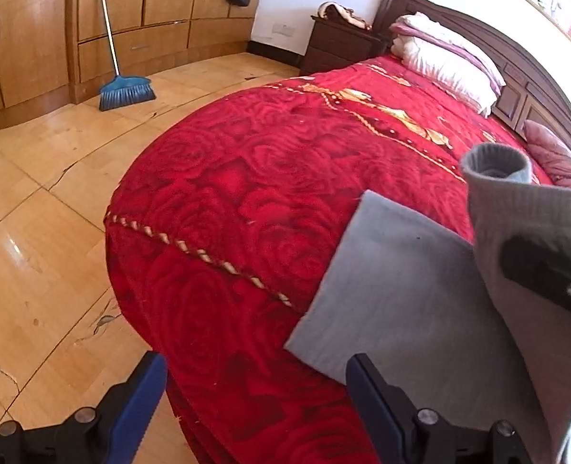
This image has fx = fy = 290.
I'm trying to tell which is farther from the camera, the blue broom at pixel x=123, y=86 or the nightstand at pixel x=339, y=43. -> The nightstand
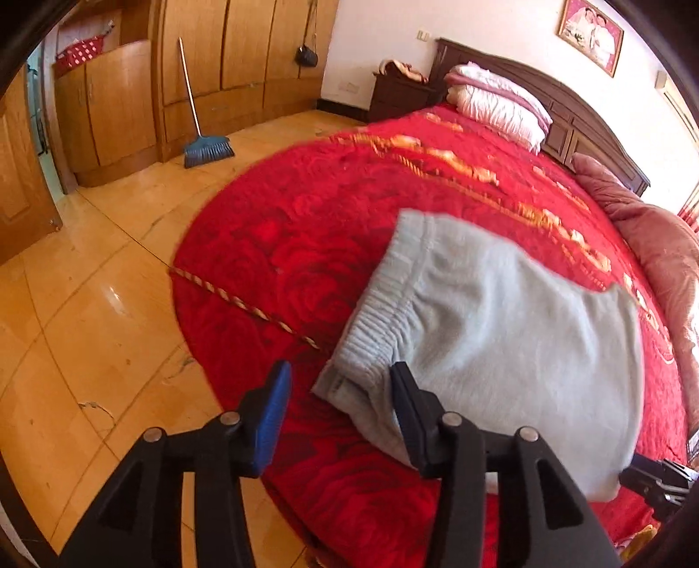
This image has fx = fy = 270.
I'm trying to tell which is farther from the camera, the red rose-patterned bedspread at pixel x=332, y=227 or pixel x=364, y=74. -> Pixel x=364, y=74
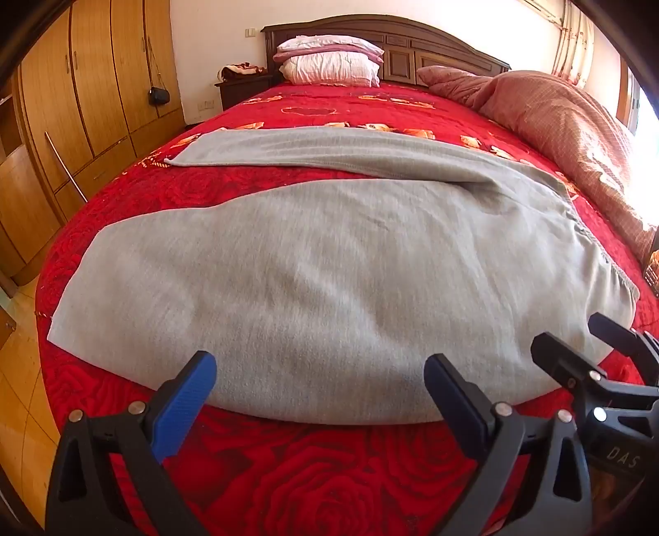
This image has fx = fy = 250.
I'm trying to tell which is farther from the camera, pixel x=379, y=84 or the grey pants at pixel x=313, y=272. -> Pixel x=379, y=84
